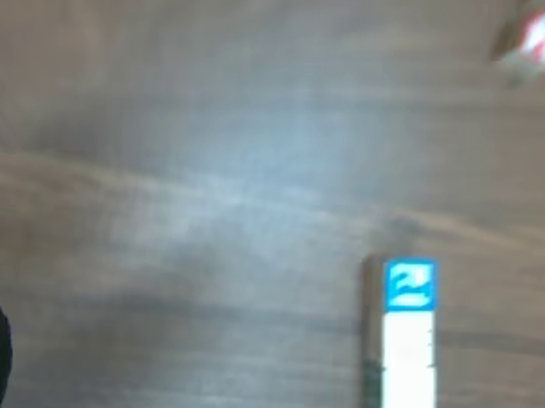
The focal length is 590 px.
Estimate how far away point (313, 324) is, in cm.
34.9
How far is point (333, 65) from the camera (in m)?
0.378
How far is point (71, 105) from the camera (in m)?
0.331
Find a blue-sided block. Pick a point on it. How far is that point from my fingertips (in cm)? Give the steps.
Where the fingertips would meet: pixel (300, 334), depth: about 9.5 cm
Blue-sided block: pixel (409, 272), depth: about 33.7 cm
Forward = object depth - fingertip depth = 33.7 - 9.5 = 24.2 cm
Right of the fingertips: about 6.0 cm
Down from the fingertips: about 5.0 cm
Straight-line distance = sqrt(forward^2 + right^2 + down^2) = sqrt(24.2^2 + 6.0^2 + 5.0^2) = 25.4 cm
